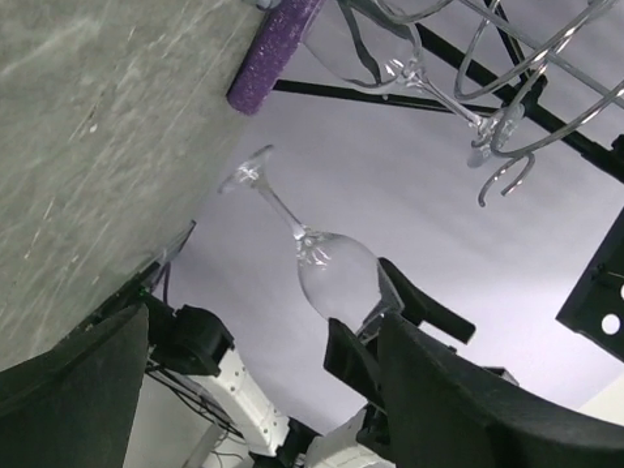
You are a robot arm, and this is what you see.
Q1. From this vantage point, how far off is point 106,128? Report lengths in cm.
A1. 29.2

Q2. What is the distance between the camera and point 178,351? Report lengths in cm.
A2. 64.7

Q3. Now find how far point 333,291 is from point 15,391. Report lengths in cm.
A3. 40.2

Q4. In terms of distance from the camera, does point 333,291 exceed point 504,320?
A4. no

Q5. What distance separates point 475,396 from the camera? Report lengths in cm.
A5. 8.4

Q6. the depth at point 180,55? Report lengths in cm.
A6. 33.9

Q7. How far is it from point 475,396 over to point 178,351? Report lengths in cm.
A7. 61.1

